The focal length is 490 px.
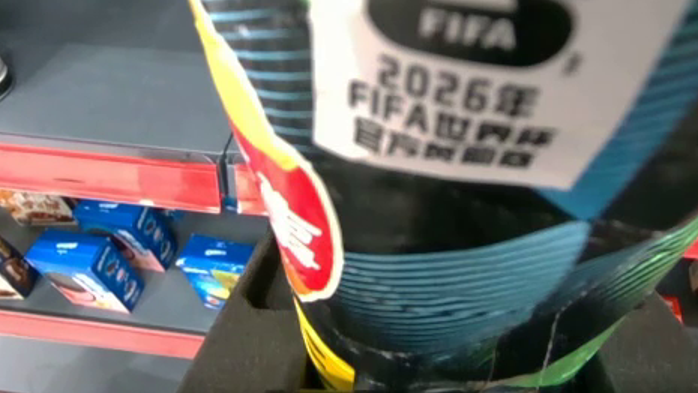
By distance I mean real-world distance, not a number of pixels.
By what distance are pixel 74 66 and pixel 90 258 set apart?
281mm

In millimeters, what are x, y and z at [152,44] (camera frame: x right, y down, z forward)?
(-191, -150, 491)

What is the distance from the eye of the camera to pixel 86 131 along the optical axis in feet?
1.407

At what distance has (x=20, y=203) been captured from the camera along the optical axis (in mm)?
813

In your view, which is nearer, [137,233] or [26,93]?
[26,93]

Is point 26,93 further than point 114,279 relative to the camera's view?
No

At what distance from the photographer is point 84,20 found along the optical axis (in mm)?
520

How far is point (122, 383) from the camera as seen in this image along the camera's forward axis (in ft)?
3.509

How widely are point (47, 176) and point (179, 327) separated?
353 millimetres

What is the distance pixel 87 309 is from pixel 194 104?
0.462 meters

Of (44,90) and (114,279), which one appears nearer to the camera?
(44,90)

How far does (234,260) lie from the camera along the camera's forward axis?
2.197ft

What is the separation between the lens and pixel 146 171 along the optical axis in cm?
41.2

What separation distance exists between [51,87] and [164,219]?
313mm

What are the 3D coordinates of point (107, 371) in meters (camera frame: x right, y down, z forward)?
(-0.497, 0.362, 1.083)

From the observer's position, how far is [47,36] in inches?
19.94

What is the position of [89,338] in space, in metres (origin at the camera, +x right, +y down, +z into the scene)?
(-0.377, 0.206, 0.763)

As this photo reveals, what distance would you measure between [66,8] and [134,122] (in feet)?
0.673

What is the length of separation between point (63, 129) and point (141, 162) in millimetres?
81

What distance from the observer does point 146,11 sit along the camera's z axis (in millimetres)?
526

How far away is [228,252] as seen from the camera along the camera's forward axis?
26.70 inches
